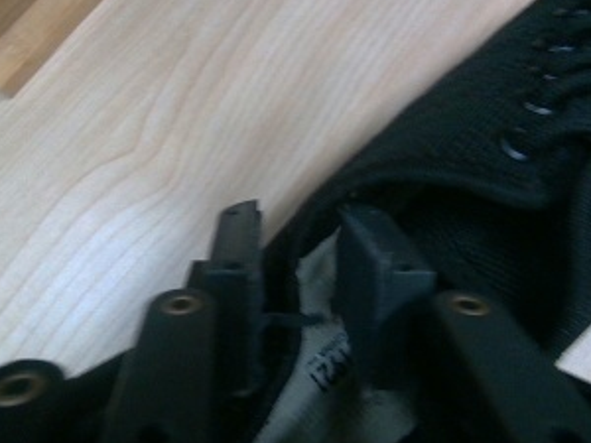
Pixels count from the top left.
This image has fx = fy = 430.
Is point (205, 109) at less than 39 cm from the camera? Yes
Is point (454, 71) at less than 8.4 cm from the camera? No
Is point (56, 160) at less than 29 cm from the camera? Yes
Is point (136, 14) at less than 9 cm from the camera? No
